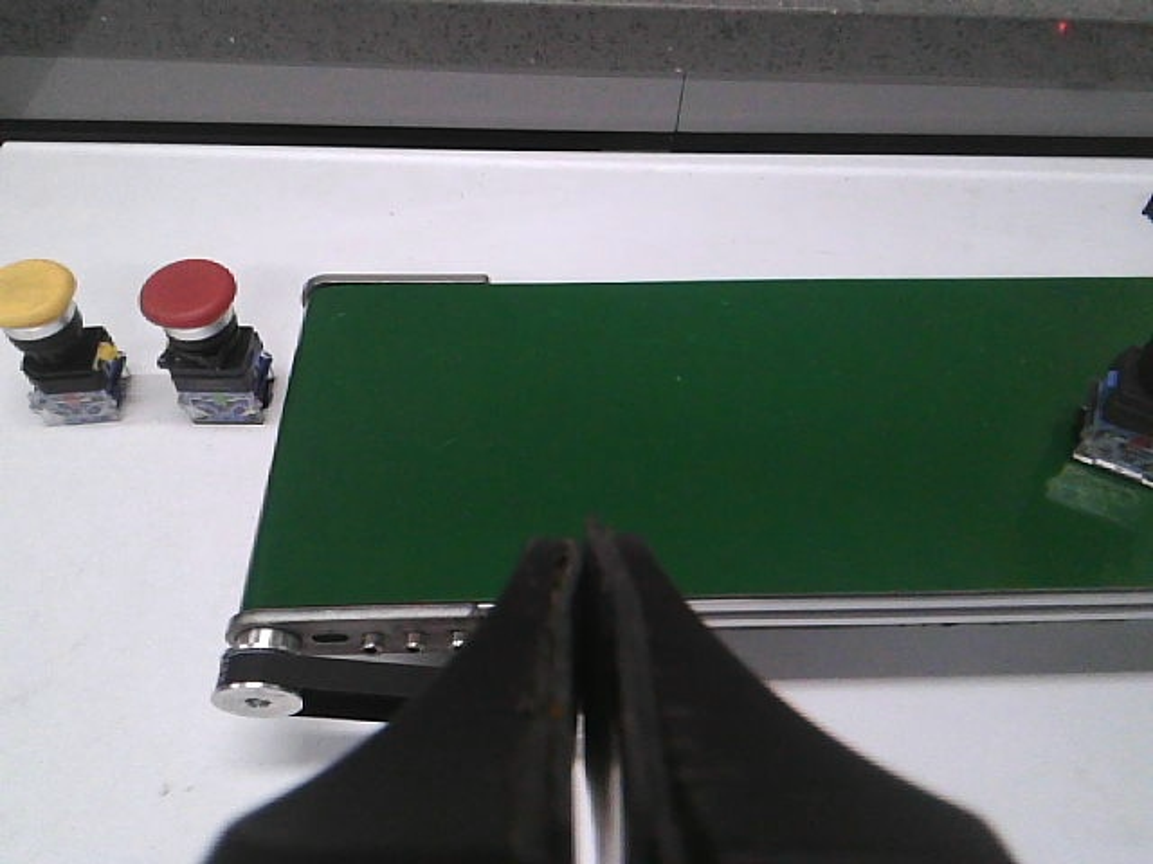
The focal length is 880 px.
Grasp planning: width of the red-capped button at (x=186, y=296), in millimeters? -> Best guess: 37mm.
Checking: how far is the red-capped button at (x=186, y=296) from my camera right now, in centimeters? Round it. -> 36cm, roughly.
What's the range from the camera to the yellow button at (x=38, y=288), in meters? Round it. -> The camera is 0.37m from the yellow button at (x=38, y=288).
